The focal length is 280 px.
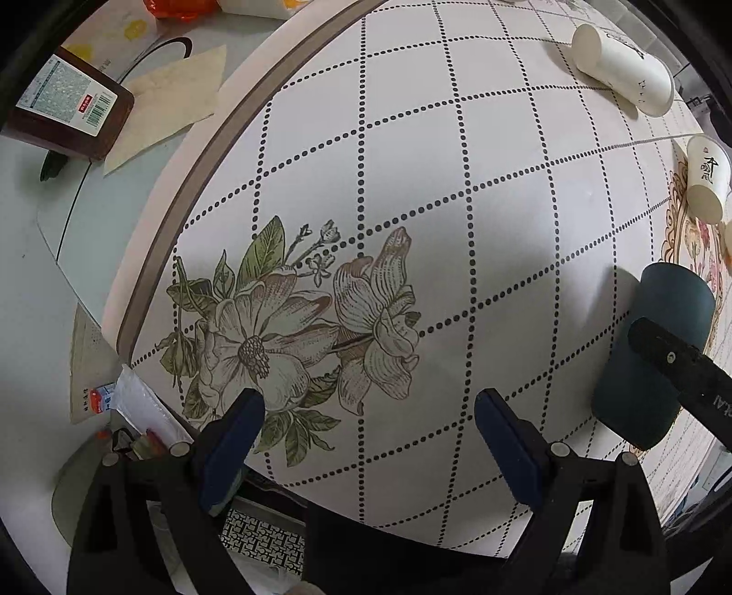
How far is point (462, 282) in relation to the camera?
0.138 m

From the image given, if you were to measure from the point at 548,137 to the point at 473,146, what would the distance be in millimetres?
61

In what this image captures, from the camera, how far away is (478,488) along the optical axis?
5.86 inches

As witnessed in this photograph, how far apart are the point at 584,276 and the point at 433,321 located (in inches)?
4.09

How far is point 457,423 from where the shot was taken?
0.145 metres

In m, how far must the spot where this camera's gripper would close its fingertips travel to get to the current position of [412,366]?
0.027

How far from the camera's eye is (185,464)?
58 mm

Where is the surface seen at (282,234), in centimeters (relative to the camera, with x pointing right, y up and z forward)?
(-4.5, 4.0, 13.8)

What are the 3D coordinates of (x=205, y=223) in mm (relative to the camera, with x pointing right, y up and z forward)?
(-95, 51, 139)

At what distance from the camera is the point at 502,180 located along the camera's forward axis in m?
0.132

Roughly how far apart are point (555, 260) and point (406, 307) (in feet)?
0.307

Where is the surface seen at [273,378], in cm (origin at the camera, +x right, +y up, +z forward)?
(-5.2, -3.7, 14.5)

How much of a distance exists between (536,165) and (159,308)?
25.0 cm

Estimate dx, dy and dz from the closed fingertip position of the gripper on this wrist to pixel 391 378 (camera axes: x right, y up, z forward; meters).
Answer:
(0.012, 0.000, 0.013)

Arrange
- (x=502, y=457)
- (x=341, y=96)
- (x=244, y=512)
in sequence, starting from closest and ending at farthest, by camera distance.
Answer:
1. (x=502, y=457)
2. (x=341, y=96)
3. (x=244, y=512)

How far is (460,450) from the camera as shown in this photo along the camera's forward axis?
0.480 ft

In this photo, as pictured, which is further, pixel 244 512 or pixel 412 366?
pixel 244 512

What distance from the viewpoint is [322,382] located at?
145 millimetres

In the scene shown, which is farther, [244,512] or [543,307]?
[244,512]

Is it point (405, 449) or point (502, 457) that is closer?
point (502, 457)

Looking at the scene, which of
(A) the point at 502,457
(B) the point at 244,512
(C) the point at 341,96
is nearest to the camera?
(A) the point at 502,457

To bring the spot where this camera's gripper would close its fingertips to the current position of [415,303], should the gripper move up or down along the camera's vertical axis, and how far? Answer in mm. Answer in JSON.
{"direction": "up", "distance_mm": 39}

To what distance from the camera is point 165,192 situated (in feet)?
0.450

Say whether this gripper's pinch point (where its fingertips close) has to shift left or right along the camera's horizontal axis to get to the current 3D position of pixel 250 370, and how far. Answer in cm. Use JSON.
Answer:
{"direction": "left", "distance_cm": 6.5}

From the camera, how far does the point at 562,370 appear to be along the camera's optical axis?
0.465 ft

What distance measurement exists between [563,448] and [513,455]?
17 millimetres

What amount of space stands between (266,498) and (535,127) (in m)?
0.790
